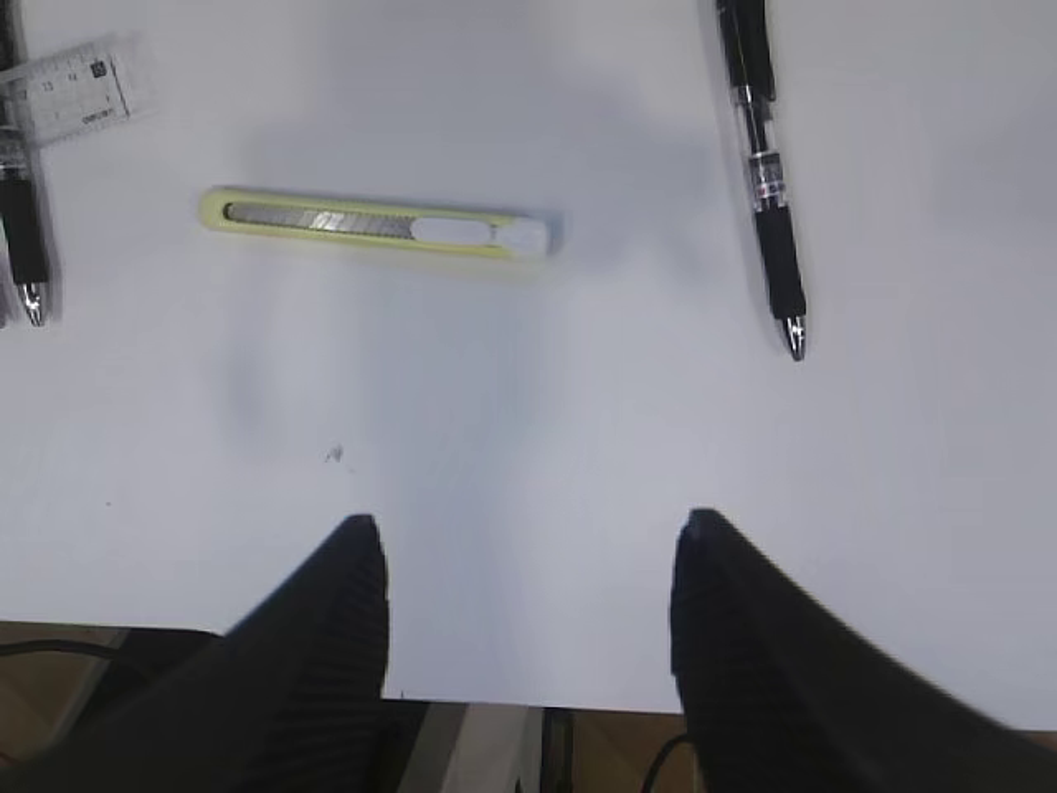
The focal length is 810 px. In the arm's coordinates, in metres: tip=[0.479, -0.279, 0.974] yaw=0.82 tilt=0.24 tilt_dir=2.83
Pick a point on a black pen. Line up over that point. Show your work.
Black pen: pixel (20, 213)
Spot straight below the gripper: (564, 332)
Offset right in the picture ~ -0.200 m
Offset up in the picture ~ 0.041 m
Picture right, in the arm's axes = (cos(yaw), sin(yaw)) = (cos(0.82), sin(0.82)) = (0.682, 0.731)
Picture up, in the arm's axes = (-sin(yaw), cos(yaw)) = (-0.731, 0.682)
Move = offset right * picture right + offset up * picture up = -0.200 * (0.682, 0.731) + 0.041 * (-0.731, 0.682) = (-0.166, -0.118) m
Goal = tip + move = (0.479, -0.279) + (-0.166, -0.118) = (0.313, -0.397) m
Distance to move = sqrt((-0.166)**2 + (-0.118)**2) = 0.204 m
Lined up before the move (within 0.02 m)? 0.204 >= 0.02, so no
